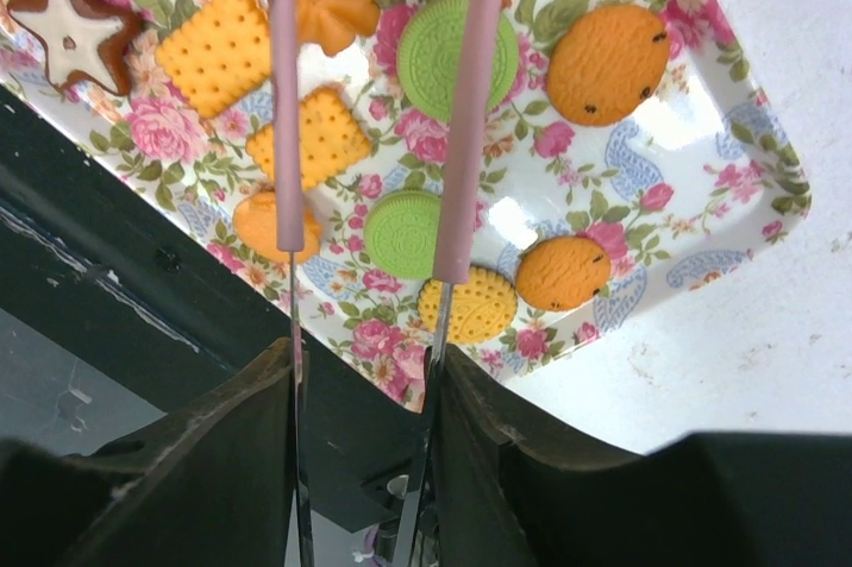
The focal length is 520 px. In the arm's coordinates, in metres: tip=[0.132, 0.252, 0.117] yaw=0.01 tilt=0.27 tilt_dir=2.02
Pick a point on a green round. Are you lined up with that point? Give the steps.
Green round: pixel (401, 225)
Going straight down, the gripper lands at: (392, 197)
Offset right in the image ≈ 0.004 m
Offset up in the image ≈ -0.012 m
Image right, in the arm's axes = (cos(yaw), sin(yaw)) = (cos(0.01), sin(0.01)) = (1.000, 0.010)
Image up, in the arm's axes = (-sin(yaw), cos(yaw)) = (-0.010, 1.000)
Move = offset right × image right + offset up × image up = 0.004 × (1.000, 0.010) + (-0.012) × (-0.010, 1.000) = (0.004, -0.012) m
Goal = tip + move = (0.132, 0.252) + (0.004, -0.012) = (0.136, 0.240) m
Distance to move = √(0.004² + (-0.012)²) = 0.013 m
Lined up (within 0.02 m)? 0.013 < 0.02, so yes
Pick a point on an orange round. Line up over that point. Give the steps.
Orange round: pixel (562, 276)
Going straight down, the gripper lands at: (392, 197)
Offset right in the image ≈ 0.080 m
Offset up in the image ≈ -0.036 m
Image right, in the arm's axes = (cos(yaw), sin(yaw)) = (cos(0.01), sin(0.01)) = (1.000, 0.010)
Image up, in the arm's axes = (-sin(yaw), cos(yaw)) = (-0.010, 1.000)
Move = offset right × image right + offset up × image up = 0.080 × (1.000, 0.010) + (-0.036) × (-0.010, 1.000) = (0.080, -0.035) m
Goal = tip + move = (0.132, 0.252) + (0.080, -0.035) = (0.212, 0.217) m
Distance to move = √(0.080² + (-0.035)²) = 0.087 m
Lined up already (within 0.02 m)? 0.087 ≥ 0.02, so no
